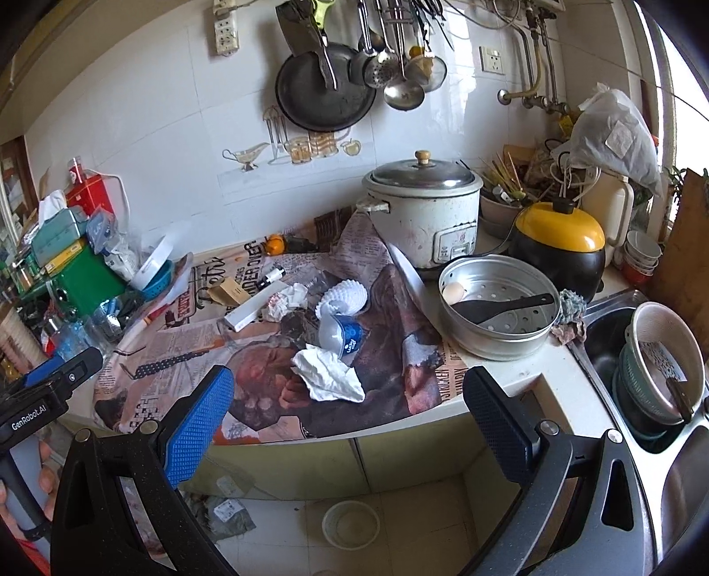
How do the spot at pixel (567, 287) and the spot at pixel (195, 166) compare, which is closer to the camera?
The spot at pixel (567, 287)
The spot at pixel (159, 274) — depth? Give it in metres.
Around 0.653m
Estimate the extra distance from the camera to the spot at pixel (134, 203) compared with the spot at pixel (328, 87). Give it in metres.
Around 0.162m
